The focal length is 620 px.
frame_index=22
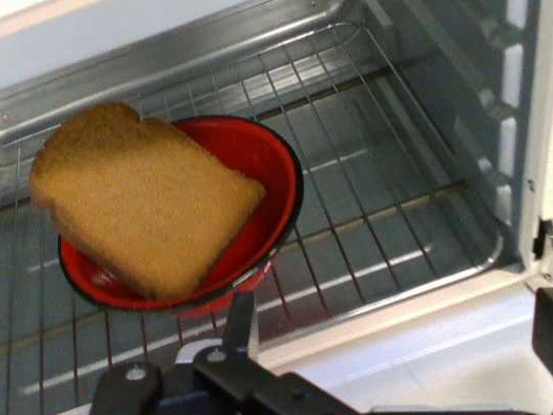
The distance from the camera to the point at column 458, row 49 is thirty-five centimetres.
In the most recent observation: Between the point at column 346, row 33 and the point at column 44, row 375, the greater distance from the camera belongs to the point at column 346, row 33.
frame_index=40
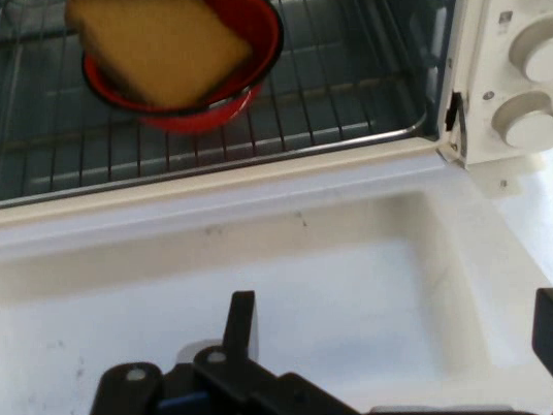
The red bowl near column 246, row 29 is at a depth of fifty-two centimetres.
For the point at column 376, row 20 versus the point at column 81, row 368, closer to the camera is the point at column 81, row 368.
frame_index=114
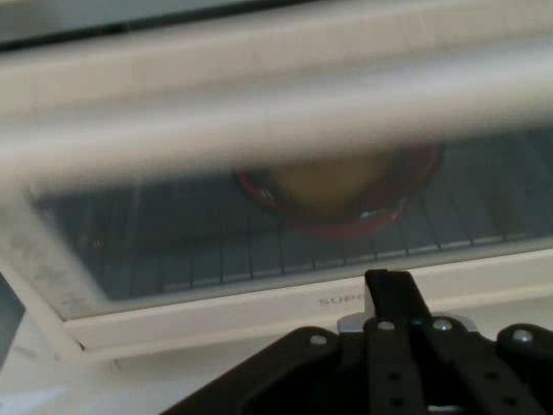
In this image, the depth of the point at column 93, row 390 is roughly forty-seven centimetres.
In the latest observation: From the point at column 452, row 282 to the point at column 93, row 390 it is twenty-eight centimetres.
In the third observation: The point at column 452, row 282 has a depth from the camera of forty-four centimetres.
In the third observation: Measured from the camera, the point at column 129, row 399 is forty-six centimetres away.
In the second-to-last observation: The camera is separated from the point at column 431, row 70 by forty-six centimetres.
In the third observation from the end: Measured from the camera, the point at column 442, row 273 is forty centimetres away.
